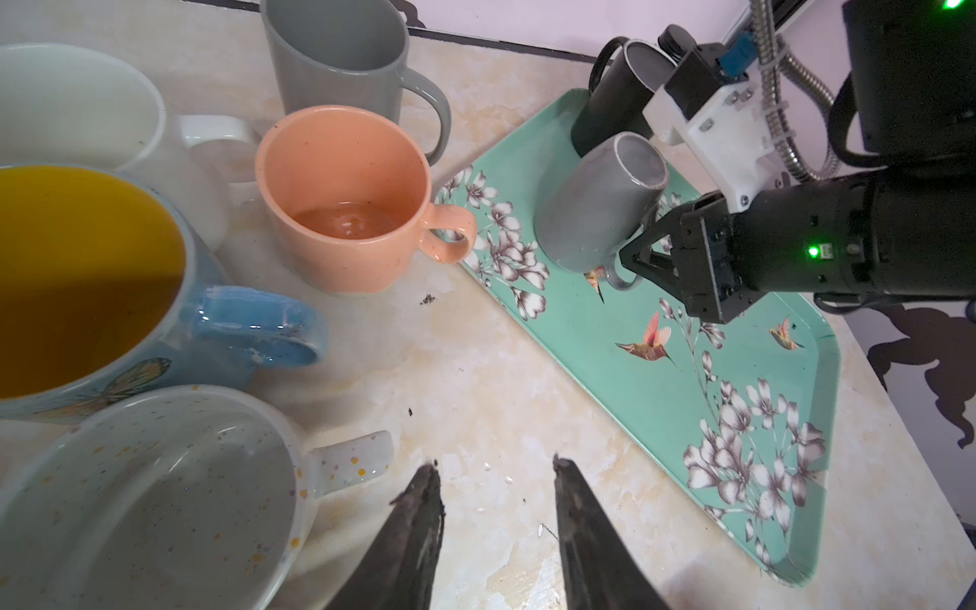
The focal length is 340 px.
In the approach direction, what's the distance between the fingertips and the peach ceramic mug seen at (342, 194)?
20.4 cm
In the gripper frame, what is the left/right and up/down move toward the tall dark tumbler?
Right by 12.3 cm, up by 8.5 cm
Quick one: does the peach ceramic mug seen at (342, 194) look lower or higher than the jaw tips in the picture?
Higher
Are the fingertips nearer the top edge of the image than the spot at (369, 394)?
No
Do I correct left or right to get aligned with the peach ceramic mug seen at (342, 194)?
Left
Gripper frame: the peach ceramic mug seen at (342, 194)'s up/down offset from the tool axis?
Up by 3.3 cm
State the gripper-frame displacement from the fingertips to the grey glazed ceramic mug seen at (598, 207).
Right by 8.5 cm, up by 2.2 cm, forward by 20.6 cm
